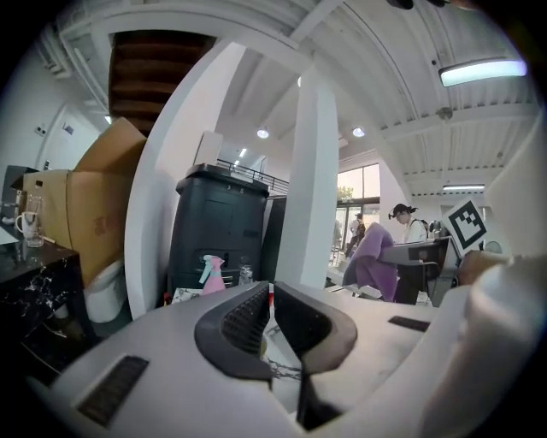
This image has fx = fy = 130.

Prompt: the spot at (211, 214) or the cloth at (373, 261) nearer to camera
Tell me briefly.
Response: Going with the cloth at (373, 261).

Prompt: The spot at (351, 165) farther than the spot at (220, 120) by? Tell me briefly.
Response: 121.2 cm farther.

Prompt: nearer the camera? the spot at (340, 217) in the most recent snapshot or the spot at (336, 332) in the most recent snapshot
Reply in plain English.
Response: The spot at (336, 332) in the most recent snapshot, I think.

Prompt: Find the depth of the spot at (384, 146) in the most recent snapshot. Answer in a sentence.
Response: That's 158.0 cm.

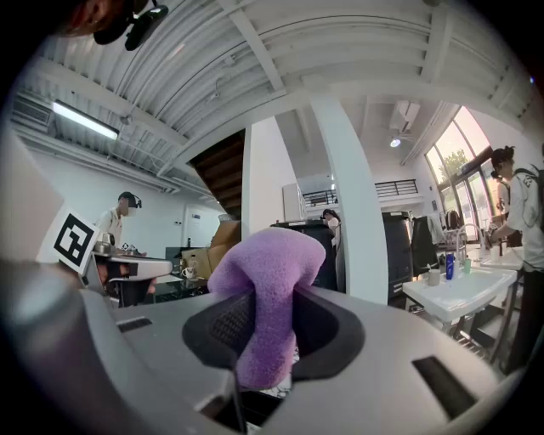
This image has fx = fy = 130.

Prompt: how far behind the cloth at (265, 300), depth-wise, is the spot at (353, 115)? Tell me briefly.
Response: Estimated 264.5 cm.

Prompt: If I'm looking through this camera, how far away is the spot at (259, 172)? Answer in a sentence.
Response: The camera is 147.2 cm from the spot at (259, 172).

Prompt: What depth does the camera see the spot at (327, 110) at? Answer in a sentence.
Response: The depth is 78.5 cm.

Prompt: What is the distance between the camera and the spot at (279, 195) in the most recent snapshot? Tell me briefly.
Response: Roughly 203.9 cm.

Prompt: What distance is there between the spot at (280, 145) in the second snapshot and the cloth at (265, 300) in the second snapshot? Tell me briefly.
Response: Around 311.0 cm, point to point.

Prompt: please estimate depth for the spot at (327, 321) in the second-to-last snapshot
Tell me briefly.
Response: Looks like 5.3 cm.

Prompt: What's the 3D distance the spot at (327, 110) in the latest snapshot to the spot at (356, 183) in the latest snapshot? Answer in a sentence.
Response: They're about 67.9 cm apart.

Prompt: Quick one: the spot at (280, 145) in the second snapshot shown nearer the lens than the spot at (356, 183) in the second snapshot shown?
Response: No

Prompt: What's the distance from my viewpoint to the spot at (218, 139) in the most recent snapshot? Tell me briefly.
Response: Around 159.4 cm.

